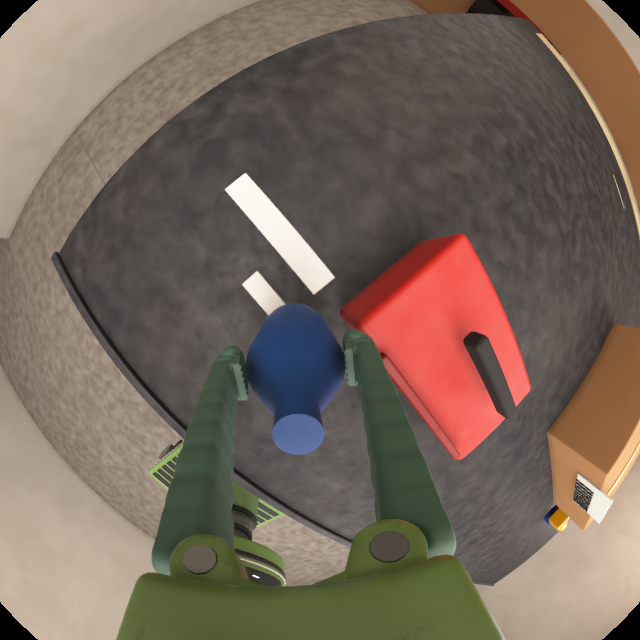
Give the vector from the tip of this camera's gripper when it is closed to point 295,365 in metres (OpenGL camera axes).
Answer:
(0.006, 0.006, 0.059)

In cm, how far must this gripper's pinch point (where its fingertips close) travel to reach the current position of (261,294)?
16.5

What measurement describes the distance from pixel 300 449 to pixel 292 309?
17.1 centimetres

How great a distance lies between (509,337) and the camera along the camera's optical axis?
293mm

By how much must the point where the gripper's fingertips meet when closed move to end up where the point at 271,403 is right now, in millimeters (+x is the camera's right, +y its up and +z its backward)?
(-9, -18, 69)

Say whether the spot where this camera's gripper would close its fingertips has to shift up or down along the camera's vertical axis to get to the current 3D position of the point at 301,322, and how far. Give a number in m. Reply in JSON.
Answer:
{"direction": "up", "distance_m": 0.035}

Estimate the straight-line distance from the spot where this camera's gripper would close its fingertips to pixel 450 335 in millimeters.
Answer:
187

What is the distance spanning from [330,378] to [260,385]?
0.169 feet

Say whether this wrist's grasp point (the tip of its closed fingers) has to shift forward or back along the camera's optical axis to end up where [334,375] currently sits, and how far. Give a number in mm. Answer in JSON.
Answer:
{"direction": "back", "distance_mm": 36}

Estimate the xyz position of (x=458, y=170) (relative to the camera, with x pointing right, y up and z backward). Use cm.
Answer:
(24.9, 26.9, -36.1)

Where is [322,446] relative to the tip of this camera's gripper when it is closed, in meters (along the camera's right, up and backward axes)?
(0.027, -0.191, -0.195)

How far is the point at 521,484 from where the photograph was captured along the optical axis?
0.557 m

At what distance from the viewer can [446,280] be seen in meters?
0.268

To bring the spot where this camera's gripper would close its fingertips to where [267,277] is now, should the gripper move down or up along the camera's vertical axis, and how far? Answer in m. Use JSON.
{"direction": "up", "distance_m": 0.098}

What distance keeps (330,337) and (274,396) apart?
0.257 feet

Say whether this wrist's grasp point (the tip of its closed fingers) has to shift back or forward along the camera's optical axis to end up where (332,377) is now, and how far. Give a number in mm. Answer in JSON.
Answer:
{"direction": "back", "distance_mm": 41}

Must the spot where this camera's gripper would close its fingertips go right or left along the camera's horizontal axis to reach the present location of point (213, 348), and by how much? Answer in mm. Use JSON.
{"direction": "left", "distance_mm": 142}

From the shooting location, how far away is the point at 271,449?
16.40 inches

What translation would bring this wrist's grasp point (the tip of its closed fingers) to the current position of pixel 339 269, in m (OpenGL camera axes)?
(0.052, 0.111, -0.144)

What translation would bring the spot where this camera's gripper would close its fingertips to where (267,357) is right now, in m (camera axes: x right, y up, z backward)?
(-0.016, 0.009, 0.043)
